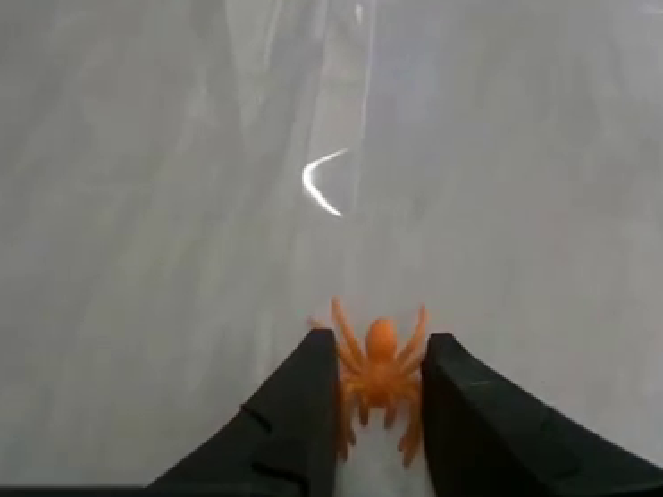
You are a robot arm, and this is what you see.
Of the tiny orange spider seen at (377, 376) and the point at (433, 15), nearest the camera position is the tiny orange spider seen at (377, 376).
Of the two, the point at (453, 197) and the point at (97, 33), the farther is the point at (97, 33).
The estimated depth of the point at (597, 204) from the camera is 13.1cm.
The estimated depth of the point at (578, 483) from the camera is 5.8cm.
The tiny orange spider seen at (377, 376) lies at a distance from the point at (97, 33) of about 12.3cm.
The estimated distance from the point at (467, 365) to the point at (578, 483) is 3.4cm.
